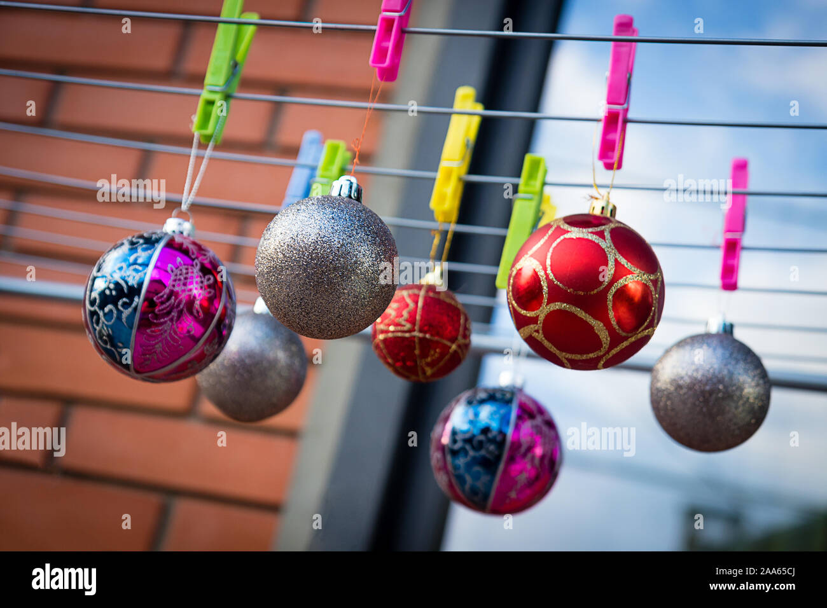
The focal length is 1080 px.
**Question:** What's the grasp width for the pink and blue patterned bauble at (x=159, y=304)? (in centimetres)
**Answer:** About 7 cm.

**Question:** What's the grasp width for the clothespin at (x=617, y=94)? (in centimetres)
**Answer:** About 1 cm.

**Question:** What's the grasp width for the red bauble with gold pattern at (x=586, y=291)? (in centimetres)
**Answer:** About 7 cm.

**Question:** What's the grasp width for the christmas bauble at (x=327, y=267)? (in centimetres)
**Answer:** About 6 cm.

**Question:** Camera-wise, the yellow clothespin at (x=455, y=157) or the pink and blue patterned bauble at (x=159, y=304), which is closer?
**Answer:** The pink and blue patterned bauble.

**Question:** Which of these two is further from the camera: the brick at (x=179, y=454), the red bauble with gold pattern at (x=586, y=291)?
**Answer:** The brick.

